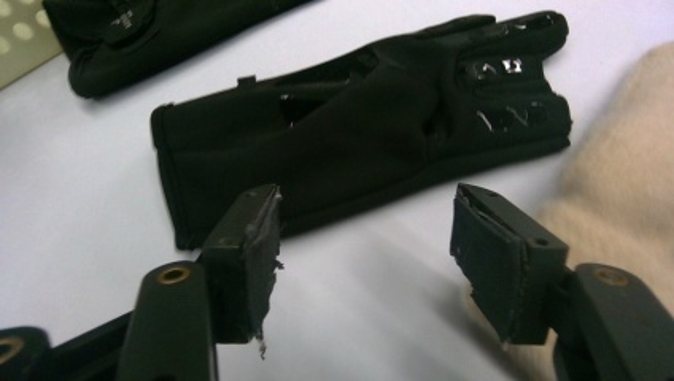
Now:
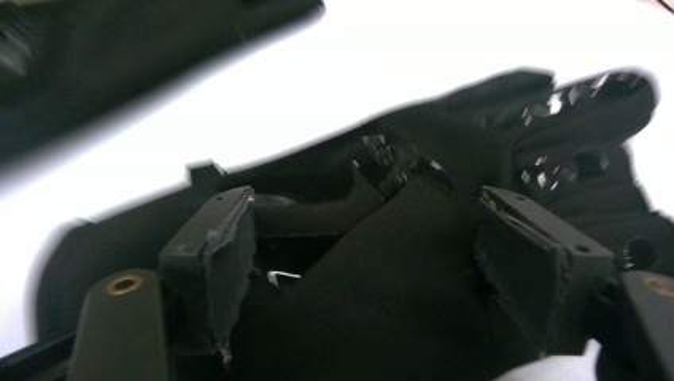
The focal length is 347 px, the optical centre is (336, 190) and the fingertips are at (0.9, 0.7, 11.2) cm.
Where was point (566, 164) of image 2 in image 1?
[495, 65]
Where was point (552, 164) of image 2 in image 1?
[483, 65]
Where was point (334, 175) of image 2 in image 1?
[336, 73]
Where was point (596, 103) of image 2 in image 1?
[523, 31]
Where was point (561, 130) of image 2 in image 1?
[495, 47]
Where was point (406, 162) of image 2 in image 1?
[384, 66]
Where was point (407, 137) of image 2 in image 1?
[387, 54]
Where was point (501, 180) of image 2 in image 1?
[449, 73]
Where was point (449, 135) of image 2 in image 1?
[414, 48]
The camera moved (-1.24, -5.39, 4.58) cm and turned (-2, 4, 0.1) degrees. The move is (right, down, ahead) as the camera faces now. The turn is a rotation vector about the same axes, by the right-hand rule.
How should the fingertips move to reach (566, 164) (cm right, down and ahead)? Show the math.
In image 1: (495, 65)
Lens distortion: small
Corrected for the turn = (495, 65) rotated by (2, -4, -0.1) degrees = (468, 55)
Parallax in y = 55 - 164 = -109 px
Pixels from centre = 55 - 190 = -135 px
Depth = (focal length · move down - pixels from centre · move ahead) / parallax = (347 · (-5.39) - (-135) · 4.58) / (-109) = (-1870.33 - (-618.3)) / (-109) = -1252.03 / (-109) = 11.5 cm
Right of the camera = (x - centre x) · depth / focal length = (566 - 336) · 11.5 / 347 = 7.6 cm
Down from the camera = (y - centre y) · depth / focal length = (164 - 190) · 11.5 / 347 = -0.9 cm
Offset = (right, down, depth) - fingertips = (7.6, -0.9, 11.5) - (0.9, 0.7, 11.2) = (6.7, -1.6, 0.3) cm
Between the fingers? no
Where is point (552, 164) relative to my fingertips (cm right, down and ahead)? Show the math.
In image 1: (483, 65)
Lens distortion: small
Corrected for the turn = (483, 65) rotated by (2, -4, -0.1) degrees = (457, 54)
Parallax in y = 54 - 164 = -110 px
Pixels from centre = 54 - 190 = -136 px
Depth = (focal length · move down - pixels from centre · move ahead) / parallax = (347 · (-5.39) - (-136) · 4.58) / (-110) = (-1870.33 - (-622.88)) / (-110) = -1247.45 / (-110) = 11.3 cm
Right of the camera = (x - centre x) · depth / focal length = (552 - 336) · 11.3 / 347 = 7.0 cm
Down from the camera = (y - centre y) · depth / focal length = (164 - 190) · 11.3 / 347 = -0.8 cm
Offset = (right, down, depth) - fingertips = (7.0, -0.8, 11.3) - (0.9, 0.7, 11.2) = (6.1, -1.5, 0.1) cm
Between the fingers? no
